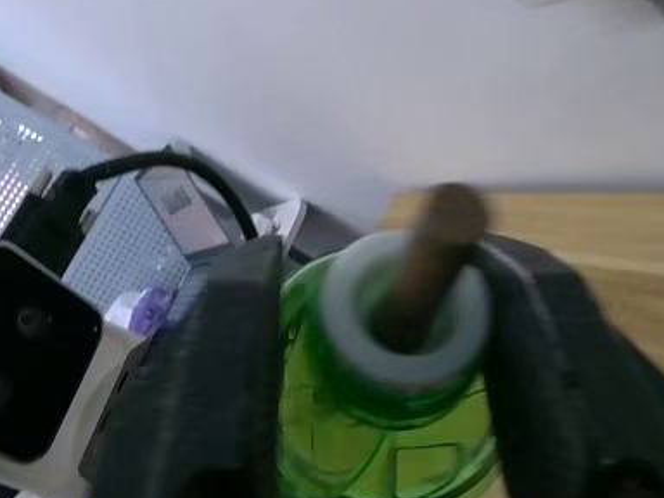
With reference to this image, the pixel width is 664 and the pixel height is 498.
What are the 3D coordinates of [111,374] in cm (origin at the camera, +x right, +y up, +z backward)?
(-5.7, -3.2, -17.8)

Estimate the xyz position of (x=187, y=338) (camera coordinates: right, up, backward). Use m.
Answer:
(-0.016, -0.009, -0.074)

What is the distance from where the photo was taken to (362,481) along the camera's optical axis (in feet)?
0.326

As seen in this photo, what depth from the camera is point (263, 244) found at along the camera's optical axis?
9.6cm

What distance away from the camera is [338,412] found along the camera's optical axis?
9.6 cm

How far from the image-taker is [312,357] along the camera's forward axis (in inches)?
3.69

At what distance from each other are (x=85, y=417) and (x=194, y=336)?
11.2 centimetres

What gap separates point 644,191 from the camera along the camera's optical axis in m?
0.496

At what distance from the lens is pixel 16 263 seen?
161 millimetres

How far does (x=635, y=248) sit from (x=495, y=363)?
0.374 meters

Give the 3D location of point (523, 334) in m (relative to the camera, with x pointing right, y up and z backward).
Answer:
(0.022, -0.010, -0.079)

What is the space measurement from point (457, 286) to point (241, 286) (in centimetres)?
2.7

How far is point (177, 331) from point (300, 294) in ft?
0.074

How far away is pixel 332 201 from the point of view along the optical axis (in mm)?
973

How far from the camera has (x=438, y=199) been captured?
7.9cm

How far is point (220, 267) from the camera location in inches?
3.46

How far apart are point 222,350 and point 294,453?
0.032m
